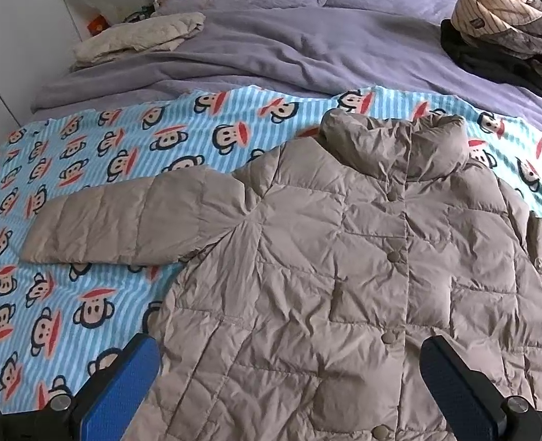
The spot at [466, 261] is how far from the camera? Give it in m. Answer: 0.34 metres.
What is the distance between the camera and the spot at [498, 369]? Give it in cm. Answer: 26 centimetres.
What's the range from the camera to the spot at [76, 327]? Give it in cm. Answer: 37 centimetres.
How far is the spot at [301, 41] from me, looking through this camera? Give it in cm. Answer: 73 centimetres.
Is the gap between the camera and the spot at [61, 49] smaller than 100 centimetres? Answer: No.
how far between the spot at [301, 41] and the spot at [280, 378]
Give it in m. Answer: 0.77 metres.
